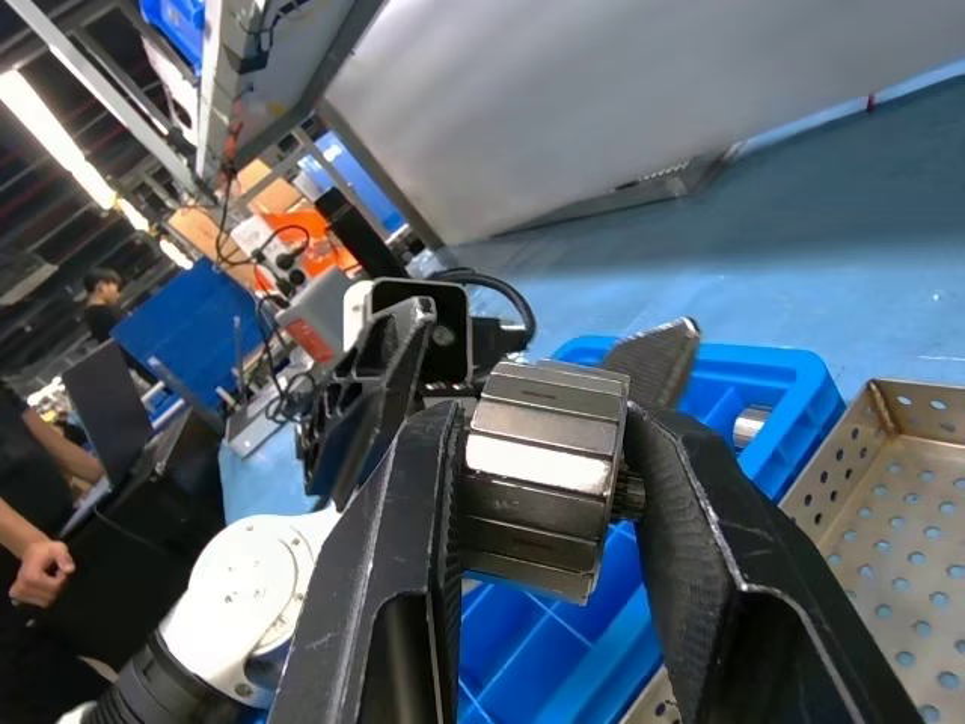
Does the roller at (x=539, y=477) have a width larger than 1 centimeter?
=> Yes
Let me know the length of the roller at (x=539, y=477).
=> 3.5 centimeters
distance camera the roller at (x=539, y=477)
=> 8.4 centimeters
